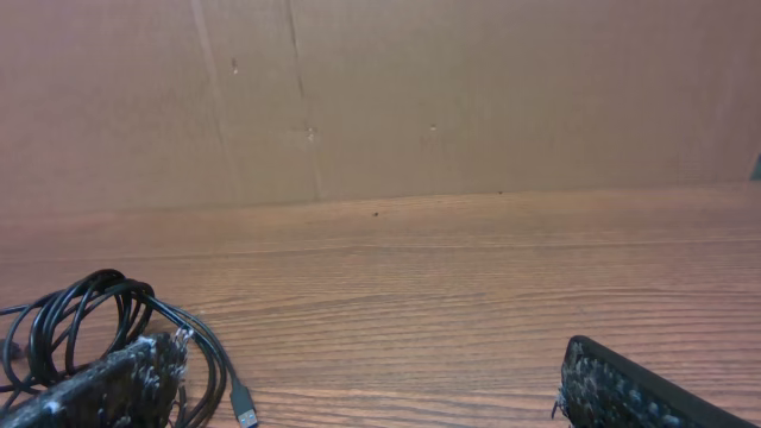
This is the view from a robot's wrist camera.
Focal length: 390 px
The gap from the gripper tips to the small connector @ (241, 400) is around 25.7 cm.
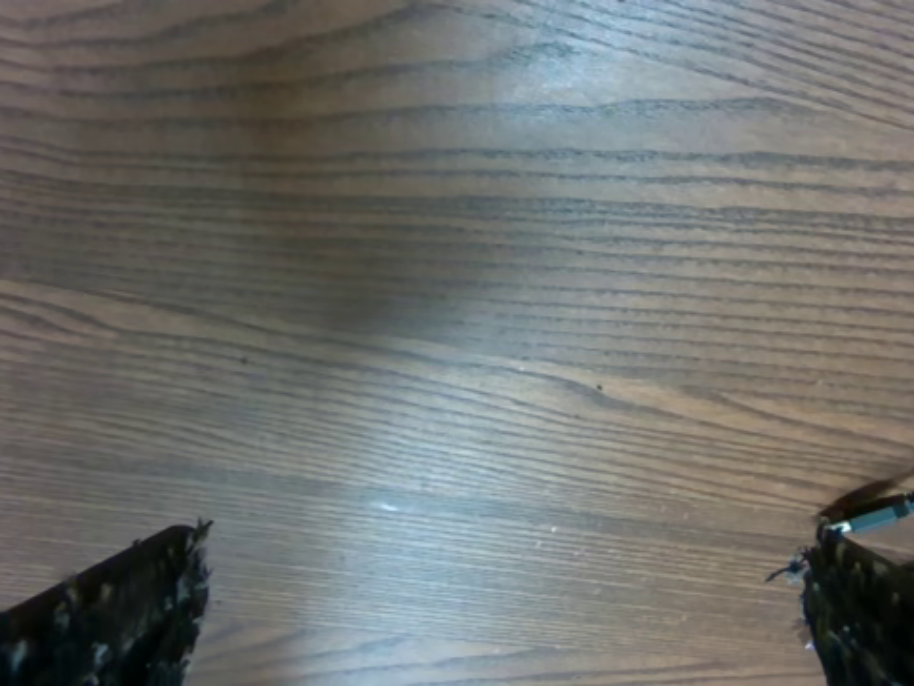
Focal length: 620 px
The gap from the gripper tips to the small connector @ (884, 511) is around 28.8 cm.
